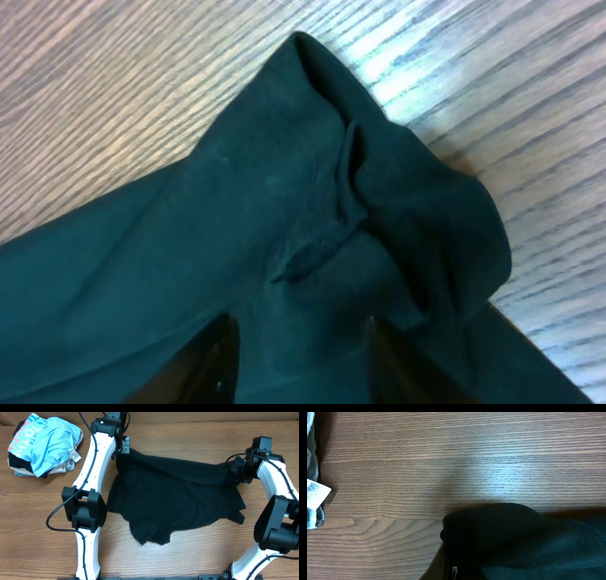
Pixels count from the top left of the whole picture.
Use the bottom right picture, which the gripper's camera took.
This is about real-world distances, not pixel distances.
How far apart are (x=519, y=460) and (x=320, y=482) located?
0.999ft

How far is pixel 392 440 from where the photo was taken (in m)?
0.223

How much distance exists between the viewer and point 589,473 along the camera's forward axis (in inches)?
8.04

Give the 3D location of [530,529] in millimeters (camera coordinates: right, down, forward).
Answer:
(99, 44, 203)

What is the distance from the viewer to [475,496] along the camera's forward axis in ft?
0.720

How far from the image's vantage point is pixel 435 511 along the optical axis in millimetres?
226

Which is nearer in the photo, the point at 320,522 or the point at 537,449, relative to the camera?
the point at 537,449

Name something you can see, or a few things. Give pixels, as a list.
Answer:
- dark fabric (522, 538)

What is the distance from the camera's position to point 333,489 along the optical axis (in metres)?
0.237

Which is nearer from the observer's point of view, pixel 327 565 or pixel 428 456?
pixel 428 456

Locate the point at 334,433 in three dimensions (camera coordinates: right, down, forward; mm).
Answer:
(-186, -97, 229)

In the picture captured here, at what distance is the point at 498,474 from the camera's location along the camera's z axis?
214 millimetres

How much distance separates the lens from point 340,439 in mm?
230

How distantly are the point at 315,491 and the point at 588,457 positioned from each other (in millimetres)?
375

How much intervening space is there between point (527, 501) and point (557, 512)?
44 mm

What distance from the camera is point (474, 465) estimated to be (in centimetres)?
21.6

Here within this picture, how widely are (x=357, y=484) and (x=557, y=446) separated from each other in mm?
297
